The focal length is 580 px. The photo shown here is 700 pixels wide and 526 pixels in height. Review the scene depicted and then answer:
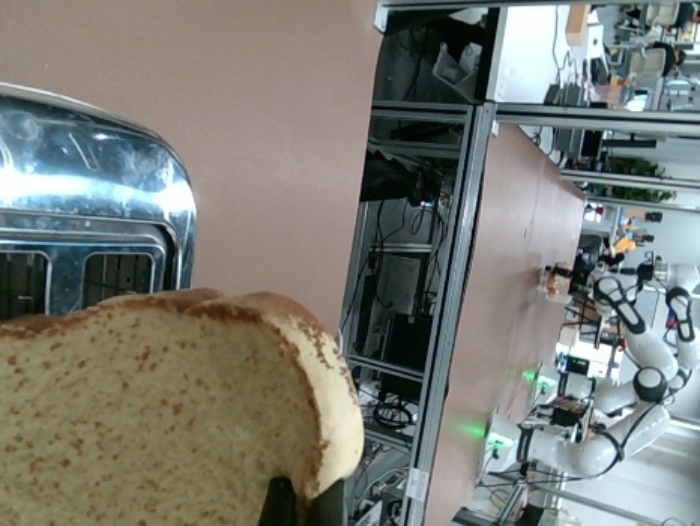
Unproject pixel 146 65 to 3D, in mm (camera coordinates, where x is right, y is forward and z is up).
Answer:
(-159, 461, 154)

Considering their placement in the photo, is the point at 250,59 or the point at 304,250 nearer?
the point at 250,59

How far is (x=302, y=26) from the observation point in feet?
2.08

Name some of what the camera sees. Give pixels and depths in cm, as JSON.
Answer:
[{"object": "toaster", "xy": [27, 176], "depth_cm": 19.6}, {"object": "bread", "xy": [132, 447], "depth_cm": 16.2}]

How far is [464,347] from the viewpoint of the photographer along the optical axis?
5.161 ft

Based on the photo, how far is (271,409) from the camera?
0.485ft

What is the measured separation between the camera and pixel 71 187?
212 mm

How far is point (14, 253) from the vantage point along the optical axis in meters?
0.20

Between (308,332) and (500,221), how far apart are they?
1.60m

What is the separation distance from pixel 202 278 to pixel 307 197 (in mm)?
191

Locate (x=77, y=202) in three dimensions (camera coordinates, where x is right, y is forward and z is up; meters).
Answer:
(-0.101, 0.215, 0.022)

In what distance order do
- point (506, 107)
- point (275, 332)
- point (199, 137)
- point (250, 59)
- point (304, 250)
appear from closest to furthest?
point (275, 332) → point (199, 137) → point (250, 59) → point (304, 250) → point (506, 107)

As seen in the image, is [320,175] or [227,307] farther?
[320,175]

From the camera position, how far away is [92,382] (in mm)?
164

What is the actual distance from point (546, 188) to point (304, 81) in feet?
5.67

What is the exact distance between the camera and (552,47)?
5.990 ft

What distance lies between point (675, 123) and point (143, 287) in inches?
54.92

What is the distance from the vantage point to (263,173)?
617 mm
